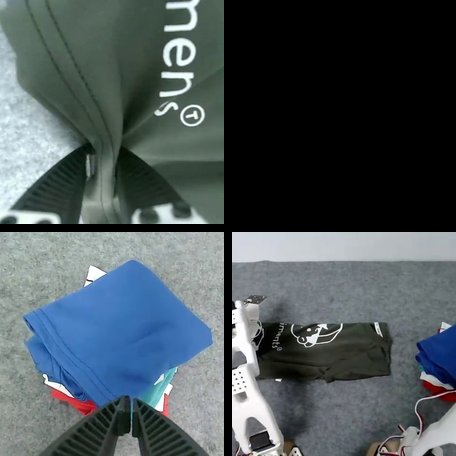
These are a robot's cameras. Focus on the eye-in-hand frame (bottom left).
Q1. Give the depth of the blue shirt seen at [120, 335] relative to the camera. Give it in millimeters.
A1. about 268 millimeters

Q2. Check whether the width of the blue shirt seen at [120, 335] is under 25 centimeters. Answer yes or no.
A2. yes

